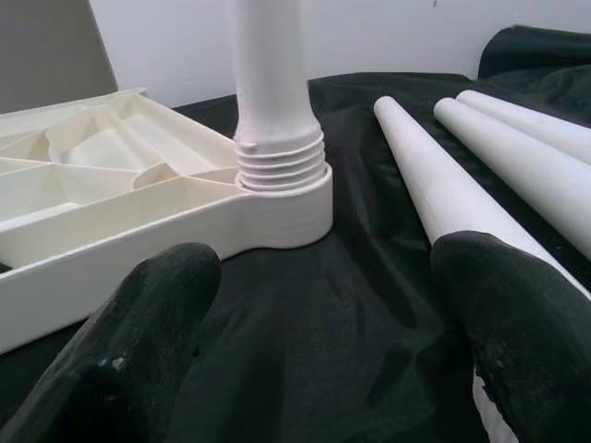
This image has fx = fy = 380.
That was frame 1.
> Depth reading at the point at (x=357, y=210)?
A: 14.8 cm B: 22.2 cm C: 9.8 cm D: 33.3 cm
B
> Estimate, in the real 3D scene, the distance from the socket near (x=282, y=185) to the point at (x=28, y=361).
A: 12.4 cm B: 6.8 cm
A
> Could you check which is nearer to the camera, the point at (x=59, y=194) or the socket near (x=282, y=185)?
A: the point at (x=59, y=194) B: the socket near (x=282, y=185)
B
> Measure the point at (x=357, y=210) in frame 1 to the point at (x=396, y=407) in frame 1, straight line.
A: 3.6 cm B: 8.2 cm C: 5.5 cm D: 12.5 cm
D
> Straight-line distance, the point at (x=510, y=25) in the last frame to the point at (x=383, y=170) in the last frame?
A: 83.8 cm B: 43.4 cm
B
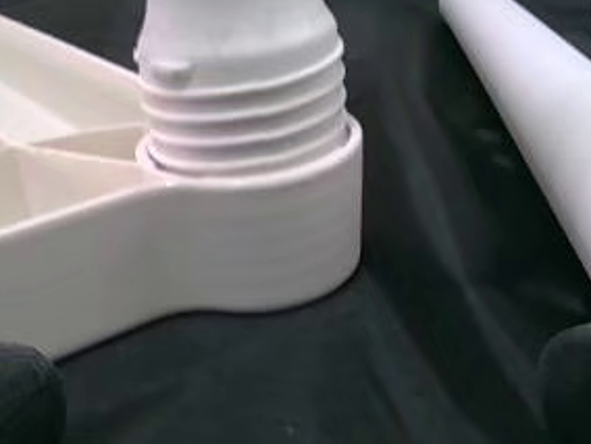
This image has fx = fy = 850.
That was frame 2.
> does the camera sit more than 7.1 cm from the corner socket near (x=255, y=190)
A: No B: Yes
B
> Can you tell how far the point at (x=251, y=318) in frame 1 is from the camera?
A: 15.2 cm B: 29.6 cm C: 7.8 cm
A
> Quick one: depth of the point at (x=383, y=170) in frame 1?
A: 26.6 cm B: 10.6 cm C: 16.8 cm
A
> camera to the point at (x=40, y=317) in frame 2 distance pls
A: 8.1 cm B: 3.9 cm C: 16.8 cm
C
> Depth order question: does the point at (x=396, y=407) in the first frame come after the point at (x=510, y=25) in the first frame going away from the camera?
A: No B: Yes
A
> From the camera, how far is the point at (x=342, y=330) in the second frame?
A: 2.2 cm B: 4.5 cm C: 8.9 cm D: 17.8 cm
D
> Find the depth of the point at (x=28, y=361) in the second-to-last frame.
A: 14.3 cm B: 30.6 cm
A
